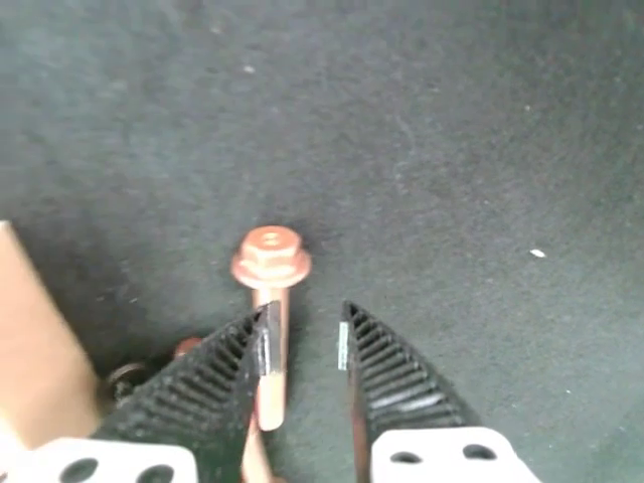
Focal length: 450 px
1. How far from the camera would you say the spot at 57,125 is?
approx. 114 mm
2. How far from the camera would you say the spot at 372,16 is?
approx. 118 mm
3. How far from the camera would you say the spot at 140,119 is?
approx. 117 mm
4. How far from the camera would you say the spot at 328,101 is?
approx. 126 mm
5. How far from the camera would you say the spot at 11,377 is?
approx. 112 mm
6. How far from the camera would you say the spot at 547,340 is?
approx. 201 mm
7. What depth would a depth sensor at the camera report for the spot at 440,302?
approx. 175 mm
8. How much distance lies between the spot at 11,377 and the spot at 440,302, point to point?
approx. 137 mm
